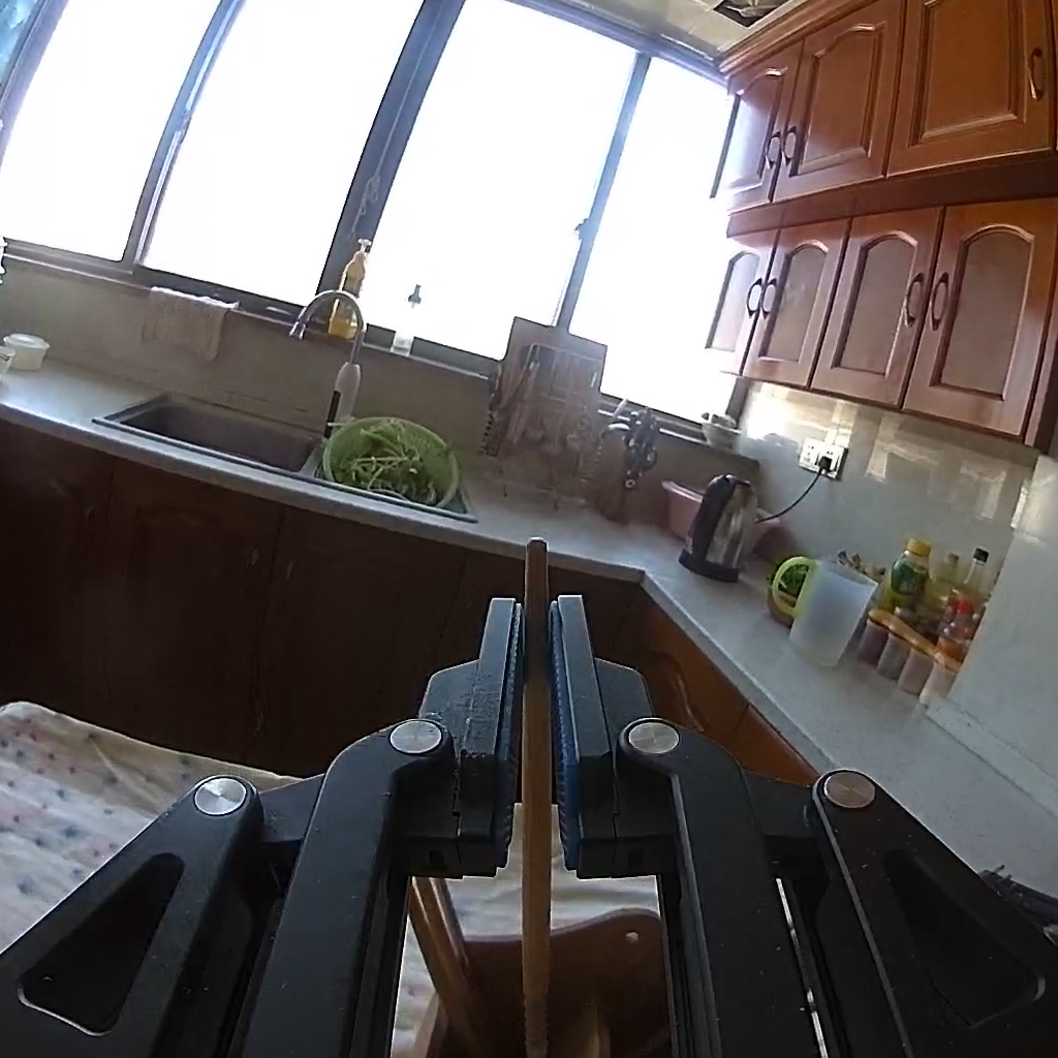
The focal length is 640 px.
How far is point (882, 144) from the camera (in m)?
1.018
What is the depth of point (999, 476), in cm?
102.9
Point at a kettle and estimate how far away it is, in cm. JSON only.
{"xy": [722, 523], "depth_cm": 136.0}
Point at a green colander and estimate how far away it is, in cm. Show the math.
Position in the image: (401, 458)
Endpoints: (328, 441), (459, 472)
Size in pixels = sqrt((459 - 328)^2 + (472 - 441)^2) = 135 px
Physical size: about 30.6 cm
Distance = focal length * physical size / size in pixels = 640 * 30.6 / 135 = 145.1 cm
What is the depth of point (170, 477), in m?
1.043
